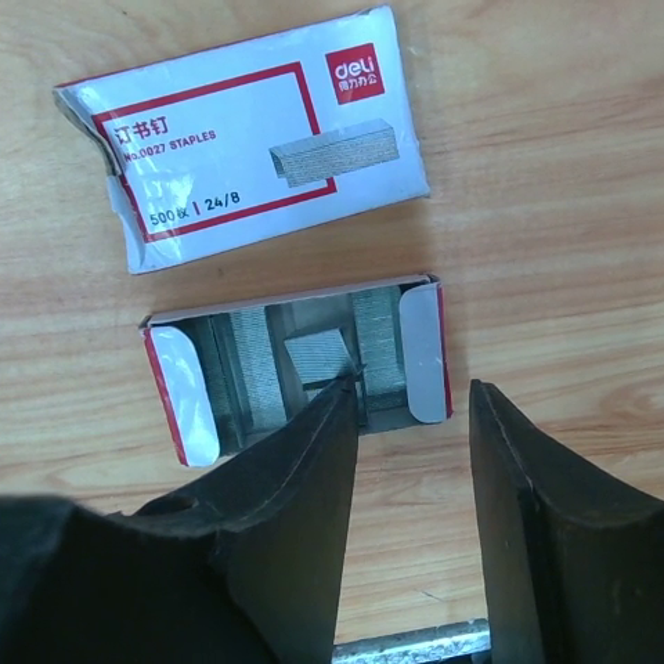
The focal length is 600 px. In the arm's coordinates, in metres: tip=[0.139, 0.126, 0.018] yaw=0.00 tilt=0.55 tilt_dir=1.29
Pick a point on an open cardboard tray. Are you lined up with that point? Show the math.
Open cardboard tray: at (181, 394)
Where the gripper would land: (390, 392)
Offset right in the image ≈ -0.049 m
Offset up in the image ≈ 0.007 m
Image right, in the arm's axes = (cos(yaw), sin(yaw)) = (cos(0.00), sin(0.00)) = (1.000, 0.000)
Image up, in the arm's axes = (-sin(yaw), cos(yaw)) = (0.000, 1.000)
Move = offset right × image right + offset up × image up = -0.049 × (1.000, 0.000) + 0.007 × (0.000, 1.000) = (-0.049, 0.007) m
Target = tip + move = (0.139, 0.126) + (-0.049, 0.007) = (0.090, 0.133) m
Length of the move = √((-0.049)² + 0.007²) = 0.049 m
Lined up (within 0.02 m)? 0.049 ≥ 0.02, so no
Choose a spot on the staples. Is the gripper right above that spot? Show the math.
Staples: at (298, 356)
Where the gripper would land: (390, 392)
Offset right in the image ≈ -0.022 m
Offset up in the image ≈ 0.013 m
Image right, in the arm's axes = (cos(yaw), sin(yaw)) = (cos(0.00), sin(0.00)) = (1.000, 0.000)
Image up, in the arm's axes = (-sin(yaw), cos(yaw)) = (0.000, 1.000)
Move = offset right × image right + offset up × image up = -0.022 × (1.000, 0.000) + 0.013 × (0.000, 1.000) = (-0.022, 0.013) m
Target = tip + move = (0.139, 0.126) + (-0.022, 0.013) = (0.117, 0.139) m
Length of the move = √((-0.022)² + 0.013²) = 0.026 m
Lined up (within 0.02 m)? 0.026 ≥ 0.02, so no
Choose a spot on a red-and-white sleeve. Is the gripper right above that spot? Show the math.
Red-and-white sleeve: at (252, 139)
Where the gripper would land: (390, 392)
Offset right in the image ≈ -0.027 m
Offset up in the image ≈ 0.064 m
Image right, in the arm's axes = (cos(yaw), sin(yaw)) = (cos(0.00), sin(0.00)) = (1.000, 0.000)
Image up, in the arm's axes = (-sin(yaw), cos(yaw)) = (0.000, 1.000)
Move = offset right × image right + offset up × image up = -0.027 × (1.000, 0.000) + 0.064 × (0.000, 1.000) = (-0.027, 0.064) m
Target = tip + move = (0.139, 0.126) + (-0.027, 0.064) = (0.112, 0.190) m
Length of the move = √((-0.027)² + 0.064²) = 0.069 m
Lined up (within 0.02 m)? 0.069 ≥ 0.02, so no
